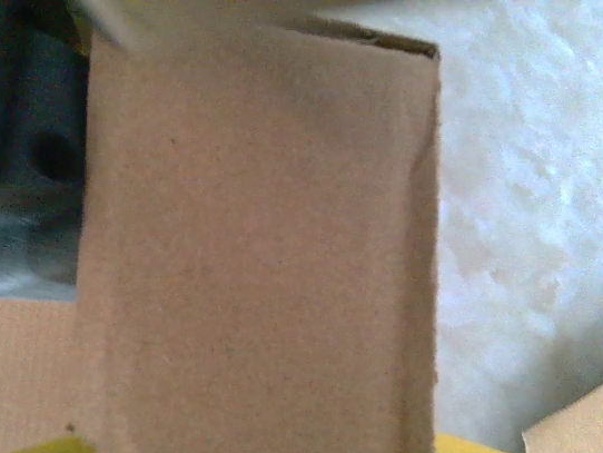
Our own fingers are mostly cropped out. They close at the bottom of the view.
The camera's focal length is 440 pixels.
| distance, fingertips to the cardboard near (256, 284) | 5 cm |
